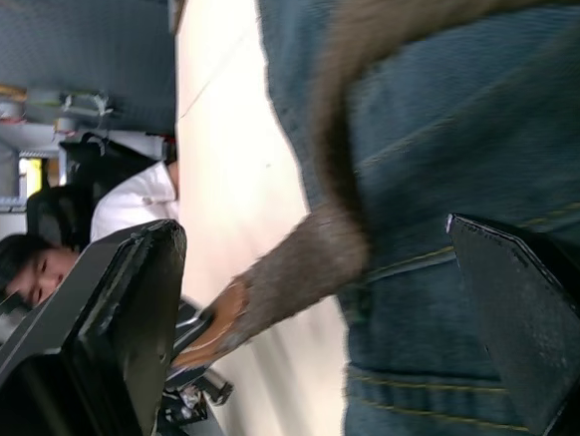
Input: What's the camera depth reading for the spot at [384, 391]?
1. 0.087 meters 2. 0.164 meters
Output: 2
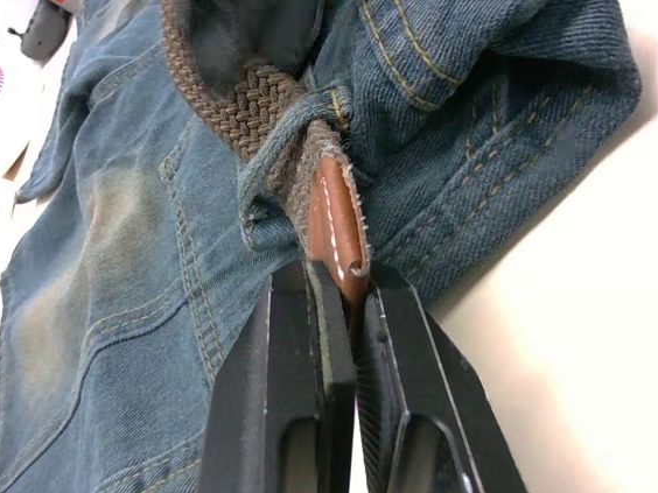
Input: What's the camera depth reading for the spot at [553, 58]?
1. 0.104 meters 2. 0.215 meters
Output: 1
